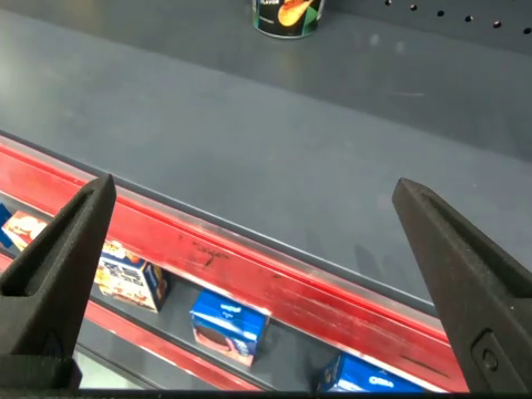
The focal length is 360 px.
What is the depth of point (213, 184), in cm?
22.7
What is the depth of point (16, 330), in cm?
6.7
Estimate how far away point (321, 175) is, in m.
0.23
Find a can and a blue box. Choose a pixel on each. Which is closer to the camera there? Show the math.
Can: at (285, 18), depth ≈ 31.9 cm
Blue box: at (228, 325), depth ≈ 39.6 cm
Depths: 31.9 < 39.6
Closer: can
